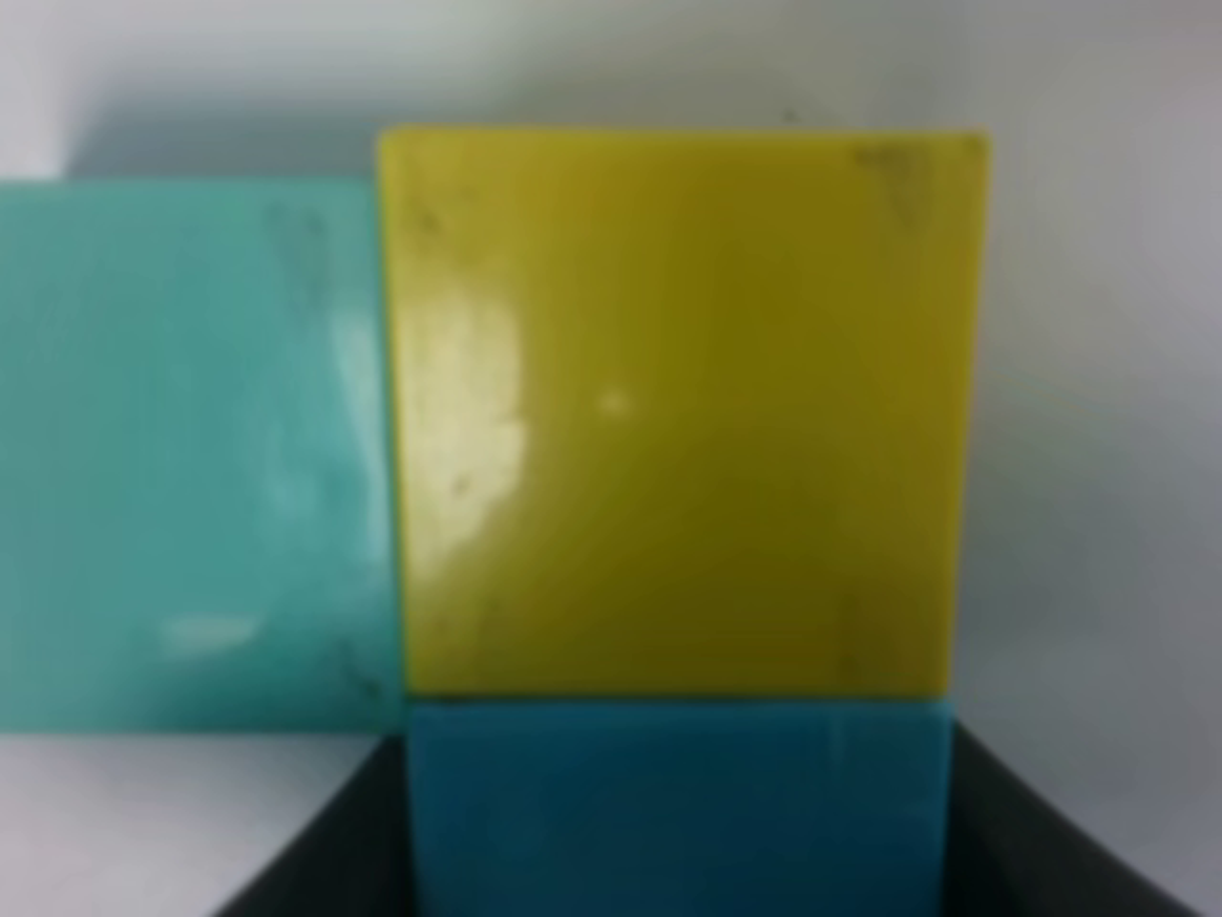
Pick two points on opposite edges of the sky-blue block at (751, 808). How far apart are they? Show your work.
Physical size ≈ 4.0 cm
Endpoints: (411, 808), (946, 808)
Apparent size = 946 − 411 = 535 px
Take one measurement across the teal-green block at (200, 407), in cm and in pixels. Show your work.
Physical size ≈ 4.1 cm
Endpoints: (200, 180), (200, 730)
Apparent size = 730 − 180 = 550 px
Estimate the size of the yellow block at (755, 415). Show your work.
Physical size ≈ 3.9 cm
Endpoints: (397, 411), (966, 418)
Apparent size = √((966 − 397)² + (418 − 411)²) = 569 px
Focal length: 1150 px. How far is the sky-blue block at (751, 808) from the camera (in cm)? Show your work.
Depth = focal length × physical size ÷ apparent size = 1150 × 4.0 ÷ 535 = 8.6 cm
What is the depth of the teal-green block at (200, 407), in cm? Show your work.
Depth = focal length × physical size ÷ apparent size = 1150 × 4.1 ÷ 550 = 8.6 cm
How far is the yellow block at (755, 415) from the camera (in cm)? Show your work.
Depth = focal length × physical size ÷ apparent size = 1150 × 3.9 ÷ 569 = 7.9 cm
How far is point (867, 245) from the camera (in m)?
0.077
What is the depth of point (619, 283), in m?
0.077
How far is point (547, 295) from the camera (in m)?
0.078
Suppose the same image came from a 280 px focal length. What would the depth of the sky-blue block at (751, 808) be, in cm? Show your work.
Depth = focal length × physical size ÷ apparent size = 280 × 4.0 ÷ 535 = 2.1 cm
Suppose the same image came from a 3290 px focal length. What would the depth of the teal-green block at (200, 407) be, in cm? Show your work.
Depth = focal length × physical size ÷ apparent size = 3290 × 4.1 ÷ 550 = 24.5 cm
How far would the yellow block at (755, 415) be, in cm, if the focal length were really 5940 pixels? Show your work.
Depth = focal length × physical size ÷ apparent size = 5940 × 3.9 ÷ 569 = 40.7 cm
